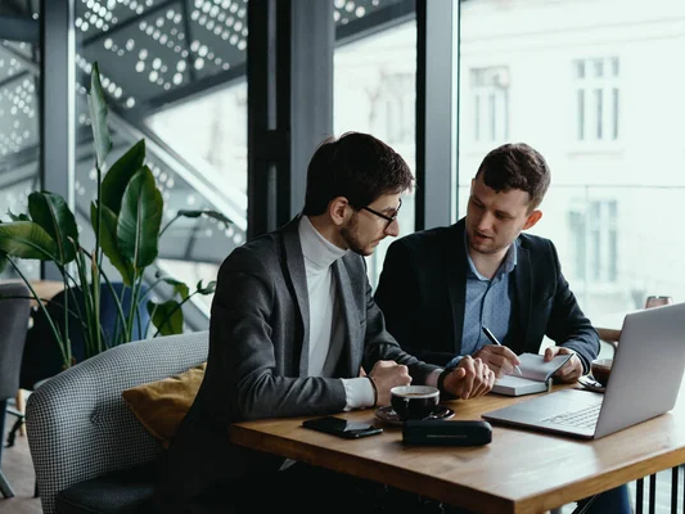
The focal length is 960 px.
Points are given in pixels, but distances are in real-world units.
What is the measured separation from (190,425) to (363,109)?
6.65 ft

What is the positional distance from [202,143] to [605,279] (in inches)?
90.1

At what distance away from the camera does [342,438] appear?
1.73 m

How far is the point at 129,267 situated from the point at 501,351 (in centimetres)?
169

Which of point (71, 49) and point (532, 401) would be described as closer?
point (532, 401)

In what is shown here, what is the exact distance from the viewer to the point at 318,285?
2.18 m

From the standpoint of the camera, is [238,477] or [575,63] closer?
[238,477]

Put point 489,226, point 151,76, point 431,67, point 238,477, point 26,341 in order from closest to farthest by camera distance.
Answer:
point 238,477
point 489,226
point 431,67
point 26,341
point 151,76

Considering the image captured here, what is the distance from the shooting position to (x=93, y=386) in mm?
2258

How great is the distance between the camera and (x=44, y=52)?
19.6 ft

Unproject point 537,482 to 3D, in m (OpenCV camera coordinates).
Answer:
(0.30, 0.34, 1.46)

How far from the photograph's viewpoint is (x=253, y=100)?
357cm

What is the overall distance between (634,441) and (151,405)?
1127 mm

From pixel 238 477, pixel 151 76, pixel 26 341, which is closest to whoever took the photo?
pixel 238 477

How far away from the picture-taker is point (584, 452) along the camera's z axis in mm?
1631

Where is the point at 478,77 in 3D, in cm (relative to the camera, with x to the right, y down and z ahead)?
(59, -77, 413)

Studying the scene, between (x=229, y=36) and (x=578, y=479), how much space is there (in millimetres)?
3784

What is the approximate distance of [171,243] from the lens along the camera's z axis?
18.1 feet

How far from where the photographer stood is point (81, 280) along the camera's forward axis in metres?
3.56

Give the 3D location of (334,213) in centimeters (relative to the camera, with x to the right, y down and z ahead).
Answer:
(-2, -9, 211)

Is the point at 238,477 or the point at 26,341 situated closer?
the point at 238,477

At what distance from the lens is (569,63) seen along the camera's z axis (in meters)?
4.35

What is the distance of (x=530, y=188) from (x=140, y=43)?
3607mm
